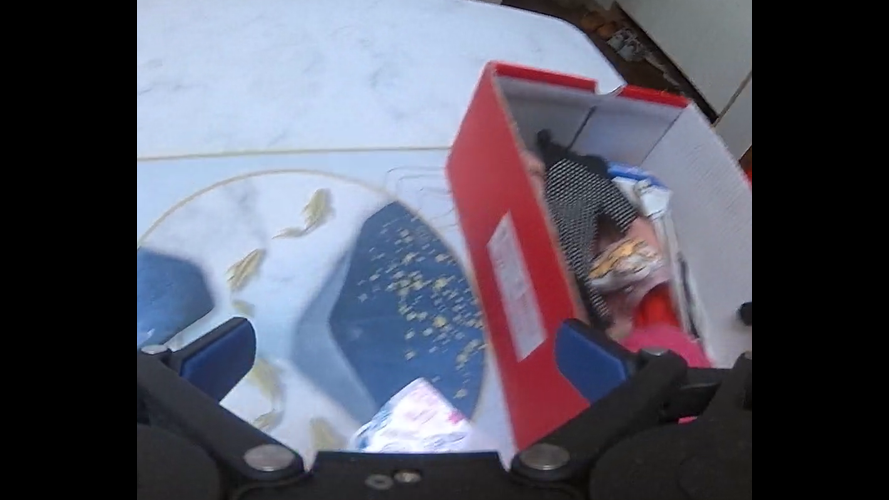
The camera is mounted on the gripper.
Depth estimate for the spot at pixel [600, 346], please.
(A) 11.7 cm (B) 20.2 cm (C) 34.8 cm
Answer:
A
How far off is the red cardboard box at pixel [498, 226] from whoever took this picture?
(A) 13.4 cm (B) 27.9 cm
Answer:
B
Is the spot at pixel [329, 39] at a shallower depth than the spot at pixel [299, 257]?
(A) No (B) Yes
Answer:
A
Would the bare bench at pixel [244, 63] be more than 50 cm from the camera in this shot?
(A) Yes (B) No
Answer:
B
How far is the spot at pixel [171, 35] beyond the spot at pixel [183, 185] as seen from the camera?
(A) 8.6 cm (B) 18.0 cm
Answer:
A
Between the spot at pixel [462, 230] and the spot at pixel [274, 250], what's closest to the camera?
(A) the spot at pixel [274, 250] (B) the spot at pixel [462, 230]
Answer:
A
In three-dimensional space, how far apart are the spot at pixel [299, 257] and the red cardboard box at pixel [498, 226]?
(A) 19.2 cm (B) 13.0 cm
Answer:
B
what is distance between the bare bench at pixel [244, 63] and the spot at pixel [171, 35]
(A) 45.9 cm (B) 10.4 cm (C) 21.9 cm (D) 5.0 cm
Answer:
B
